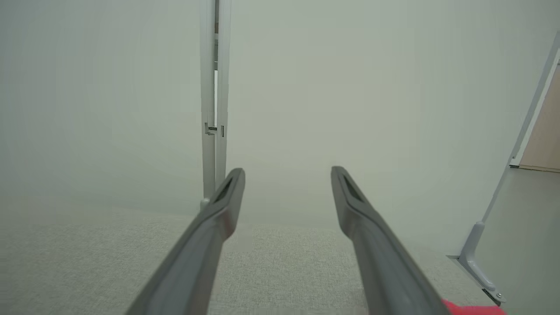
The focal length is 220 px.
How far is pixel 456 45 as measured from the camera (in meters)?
0.592

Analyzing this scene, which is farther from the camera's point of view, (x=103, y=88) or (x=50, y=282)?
(x=103, y=88)

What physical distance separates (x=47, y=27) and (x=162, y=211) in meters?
0.658

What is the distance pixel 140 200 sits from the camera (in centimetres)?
75.3

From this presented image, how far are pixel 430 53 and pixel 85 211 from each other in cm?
92.6

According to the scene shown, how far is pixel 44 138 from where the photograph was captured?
26.98 inches

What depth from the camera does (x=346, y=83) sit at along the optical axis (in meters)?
0.624

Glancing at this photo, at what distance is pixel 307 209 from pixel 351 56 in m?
0.500

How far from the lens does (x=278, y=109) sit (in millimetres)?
645

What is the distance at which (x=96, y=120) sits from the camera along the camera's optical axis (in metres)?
0.670

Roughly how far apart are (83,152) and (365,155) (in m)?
0.936

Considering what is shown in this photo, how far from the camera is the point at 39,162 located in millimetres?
711

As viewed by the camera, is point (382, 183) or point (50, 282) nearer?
point (50, 282)

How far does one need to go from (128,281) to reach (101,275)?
0.039 metres

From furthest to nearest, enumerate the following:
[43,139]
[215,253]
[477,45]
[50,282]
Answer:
1. [43,139]
2. [477,45]
3. [50,282]
4. [215,253]

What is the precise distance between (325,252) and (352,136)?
404mm

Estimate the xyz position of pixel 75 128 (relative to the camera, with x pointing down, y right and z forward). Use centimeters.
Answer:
(-9.4, -66.8, 67.7)

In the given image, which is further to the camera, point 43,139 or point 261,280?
point 43,139

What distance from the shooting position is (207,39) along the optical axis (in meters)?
0.600

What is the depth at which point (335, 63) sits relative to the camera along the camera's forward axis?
1.992 ft

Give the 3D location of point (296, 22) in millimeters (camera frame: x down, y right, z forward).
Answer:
(-366, 45, 578)

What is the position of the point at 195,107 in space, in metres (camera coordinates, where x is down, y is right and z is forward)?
(-0.151, -0.259, 0.658)

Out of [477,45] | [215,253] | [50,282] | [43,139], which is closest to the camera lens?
[215,253]
